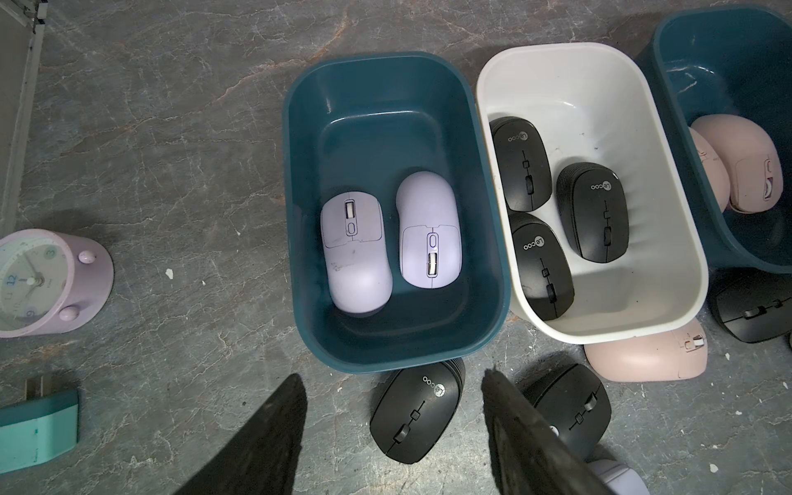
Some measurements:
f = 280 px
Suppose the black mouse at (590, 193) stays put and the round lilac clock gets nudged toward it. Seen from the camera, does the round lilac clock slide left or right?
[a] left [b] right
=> b
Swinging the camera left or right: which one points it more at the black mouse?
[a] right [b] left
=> a
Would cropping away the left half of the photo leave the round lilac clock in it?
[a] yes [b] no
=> b
